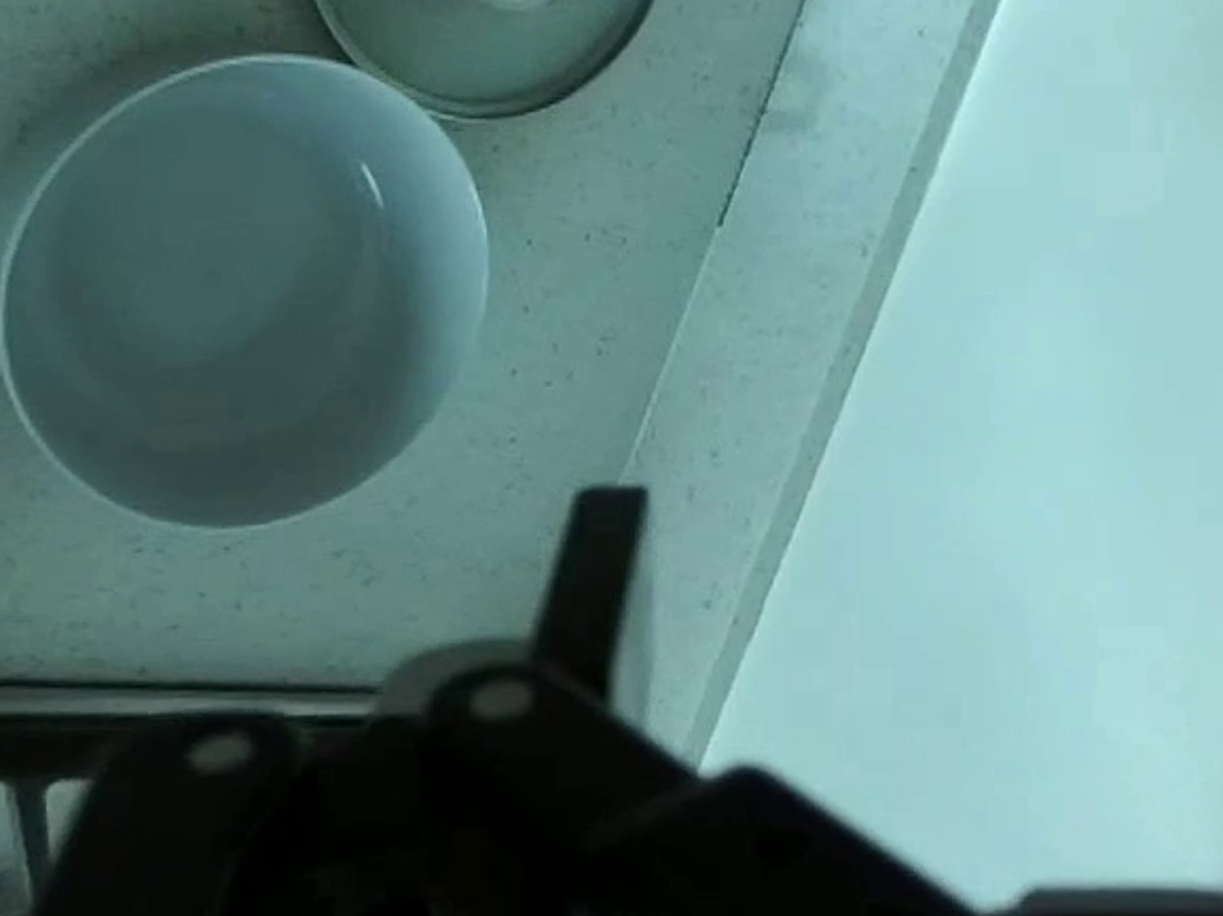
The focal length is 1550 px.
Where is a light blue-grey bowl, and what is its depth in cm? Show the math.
Pixel: (235, 231)
Edges: (1, 370), (482, 213)
Size in pixels = √((482 − 1)² + (370 − 213)²) = 506 px
Real size ≈ 17.3 cm
Distance from the camera = focal length × real size ÷ size in pixels = 1550 × 17.3 ÷ 506 = 53.0 cm
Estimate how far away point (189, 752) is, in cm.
10.5
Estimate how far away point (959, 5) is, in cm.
67.0
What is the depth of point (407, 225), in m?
0.600
